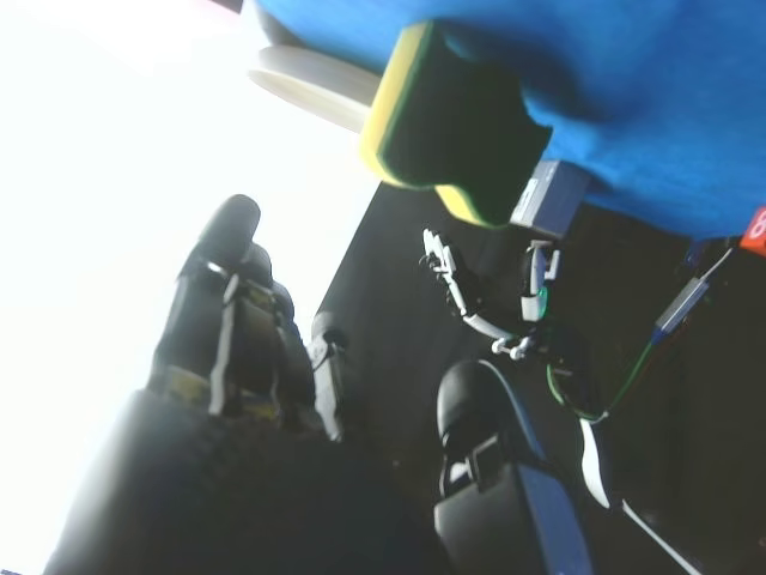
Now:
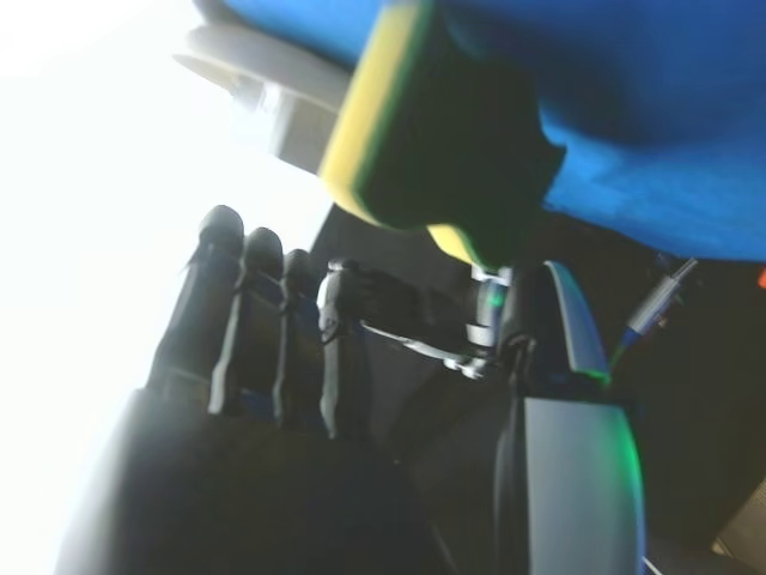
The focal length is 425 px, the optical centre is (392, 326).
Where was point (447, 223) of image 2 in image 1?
[452, 183]
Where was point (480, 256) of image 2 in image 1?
[479, 212]
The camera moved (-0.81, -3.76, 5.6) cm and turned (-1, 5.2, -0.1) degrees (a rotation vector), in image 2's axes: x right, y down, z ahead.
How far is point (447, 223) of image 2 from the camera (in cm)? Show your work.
Match in image 1: (452, 183)
Lens distortion: small
Without the rotation = (452, 183) rotated by (1, -5.2, 0.1) degrees = (414, 176)
Shift in y = 176 − 223 = -47 px
Pixels from centre = 176 − 326 = -150 px
Depth = (focal length × move down − pixels from centre × move ahead) / shift = (425 × (-3.76) − (-150) × 5.6) / (-47) = (-1598 − (-840)) / (-47) = -758 / (-47) = 16.1 cm
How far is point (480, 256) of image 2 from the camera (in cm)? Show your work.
Match in image 1: (479, 212)
Lens distortion: small
Without the rotation = (479, 212) rotated by (1, -5.2, 0.1) degrees = (440, 206)
Shift in y = 206 − 256 = -50 px
Pixels from centre = 206 − 326 = -120 px
Depth = (focal length × move down − pixels from centre × move ahead) / shift = (425 × (-3.76) − (-120) × 5.6) / (-50) = (-1598 − (-672)) / (-50) = -926 / (-50) = 18.5 cm
